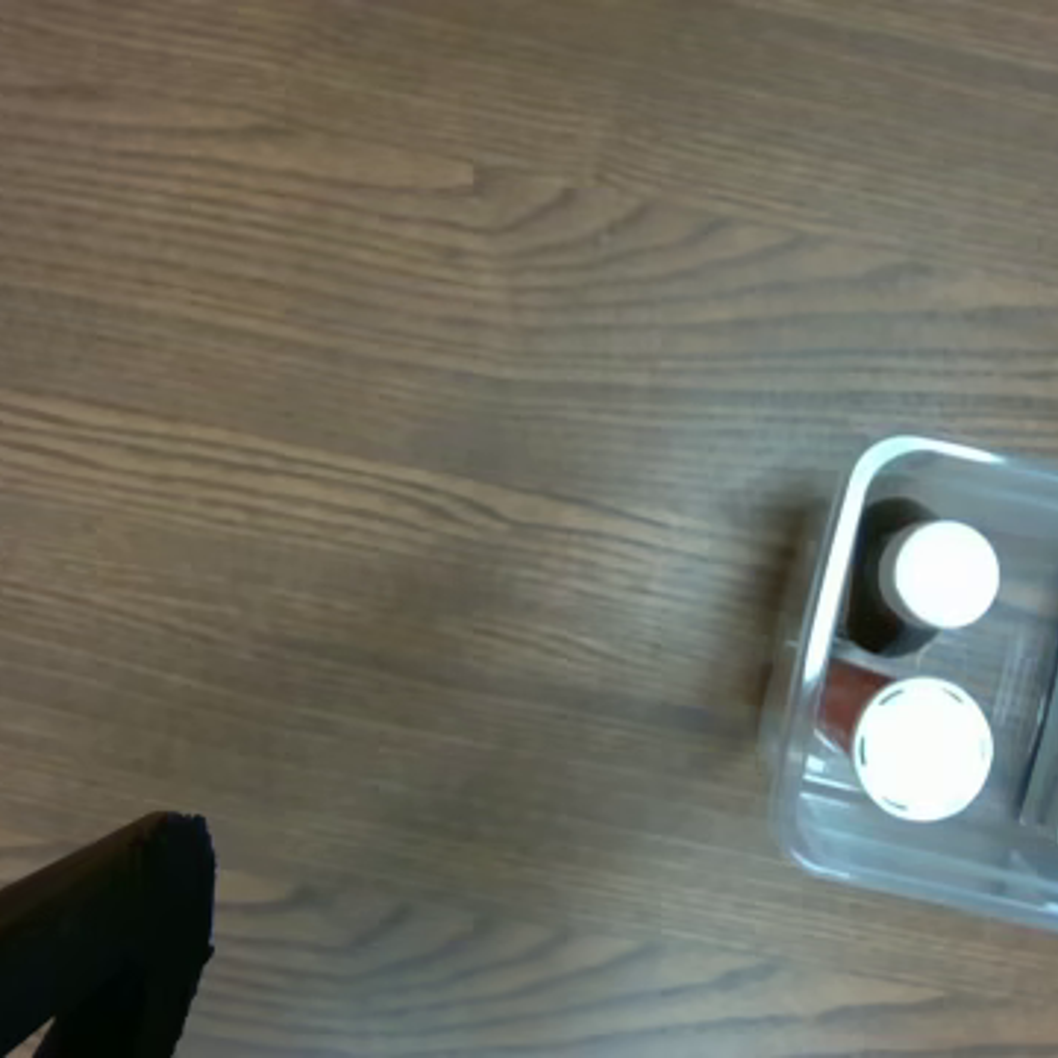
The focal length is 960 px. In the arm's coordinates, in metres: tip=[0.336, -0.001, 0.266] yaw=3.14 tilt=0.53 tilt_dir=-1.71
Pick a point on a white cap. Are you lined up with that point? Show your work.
White cap: at (927, 739)
Where the gripper would land: (603, 668)
Error right in the image ≈ 0.075 m
Error up in the image ≈ -0.007 m
Image right, in the arm's axes = (cos(yaw), sin(yaw)) = (cos(3.14), sin(3.14)) = (-1.000, 0.002)
Image up, in the arm's axes = (-sin(yaw), cos(yaw)) = (-0.002, -1.000)
Move = error right × image right + error up × image up = 0.075 × (-1.000, 0.002) + (-0.007) × (-0.002, -1.000) = (-0.075, 0.007) m
Target = tip + move = (0.336, -0.001) + (-0.075, 0.007) = (0.261, 0.006) m
Length of the move = √((-0.075)² + 0.007²) = 0.075 m
Lined up (within 0.02 m)? 0.075 ≥ 0.02, so no
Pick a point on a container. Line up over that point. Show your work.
Container: at (985, 862)
Where the gripper would land: (603, 668)
Error right in the image ≈ 0.140 m
Error up in the image ≈ -0.070 m
Image right, in the arm's axes = (cos(yaw), sin(yaw)) = (cos(3.14), sin(3.14)) = (-1.000, 0.002)
Image up, in the arm's axes = (-sin(yaw), cos(yaw)) = (-0.002, -1.000)
Move = error right × image right + error up × image up = 0.140 × (-1.000, 0.002) + (-0.070) × (-0.002, -1.000) = (-0.140, 0.070) m
Target = tip + move = (0.336, -0.001) + (-0.140, 0.070) = (0.196, 0.069) m
Length of the move = √((-0.140)² + 0.070²) = 0.157 m
Already lined up (within 0.02 m)? 0.157 ≥ 0.02, so no
